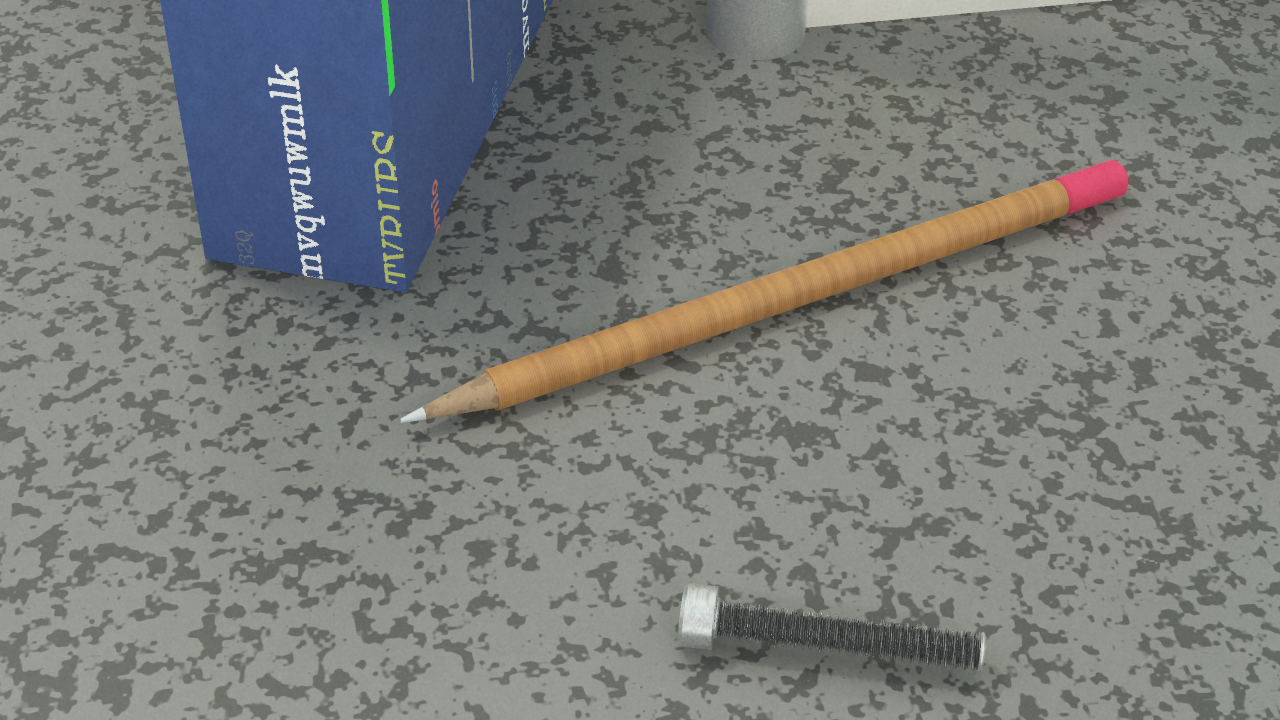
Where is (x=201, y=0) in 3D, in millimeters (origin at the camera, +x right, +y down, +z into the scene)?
(-70, -58, 311)

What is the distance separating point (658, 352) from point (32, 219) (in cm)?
12.1

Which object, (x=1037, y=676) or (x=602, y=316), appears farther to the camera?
(x=602, y=316)

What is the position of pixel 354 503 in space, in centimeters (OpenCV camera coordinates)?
(-4.5, 2.3, 30.7)

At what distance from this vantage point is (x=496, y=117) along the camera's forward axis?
0.385 m

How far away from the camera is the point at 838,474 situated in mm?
314

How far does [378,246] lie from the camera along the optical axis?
33.8cm

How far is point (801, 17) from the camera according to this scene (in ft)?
1.312

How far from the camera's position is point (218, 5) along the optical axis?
0.311 meters

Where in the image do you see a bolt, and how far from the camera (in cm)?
(811, 630), 28.1 cm

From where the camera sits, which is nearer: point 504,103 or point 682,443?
point 682,443

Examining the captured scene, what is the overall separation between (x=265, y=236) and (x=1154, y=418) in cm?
15.6

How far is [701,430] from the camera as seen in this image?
32.0 centimetres

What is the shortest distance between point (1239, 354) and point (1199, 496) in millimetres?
37

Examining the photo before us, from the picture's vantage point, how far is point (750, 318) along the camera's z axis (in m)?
0.336

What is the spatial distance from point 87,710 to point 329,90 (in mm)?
106

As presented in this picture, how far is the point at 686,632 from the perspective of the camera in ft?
0.922
